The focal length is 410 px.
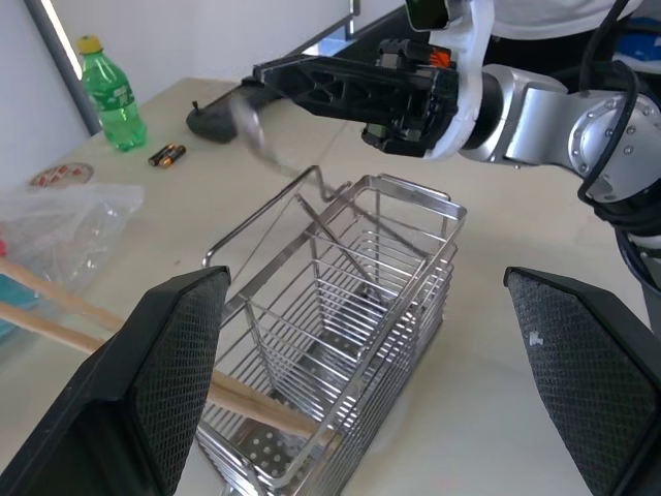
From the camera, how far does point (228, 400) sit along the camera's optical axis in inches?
8.23

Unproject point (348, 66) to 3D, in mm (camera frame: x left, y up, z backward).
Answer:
(-9, 89, -196)

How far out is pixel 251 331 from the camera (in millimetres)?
251

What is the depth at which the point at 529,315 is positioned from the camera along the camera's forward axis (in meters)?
0.09

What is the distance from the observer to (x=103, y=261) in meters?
0.45

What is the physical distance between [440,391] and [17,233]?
16.54 inches

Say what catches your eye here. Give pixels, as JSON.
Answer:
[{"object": "metal spoon", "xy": [248, 113]}]

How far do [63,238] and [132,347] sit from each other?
1.344ft

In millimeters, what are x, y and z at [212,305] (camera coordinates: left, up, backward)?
(26, -12, -90)

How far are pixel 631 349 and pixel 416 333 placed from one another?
0.23 metres

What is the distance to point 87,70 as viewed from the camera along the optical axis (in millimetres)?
571

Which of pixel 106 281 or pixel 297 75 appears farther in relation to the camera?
pixel 106 281

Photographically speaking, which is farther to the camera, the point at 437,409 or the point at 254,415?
the point at 437,409

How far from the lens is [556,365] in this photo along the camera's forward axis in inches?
3.23

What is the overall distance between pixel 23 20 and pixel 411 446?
955mm

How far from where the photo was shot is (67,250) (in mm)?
401

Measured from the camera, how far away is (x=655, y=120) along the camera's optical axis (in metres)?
0.24

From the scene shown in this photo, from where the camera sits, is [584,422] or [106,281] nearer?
[584,422]
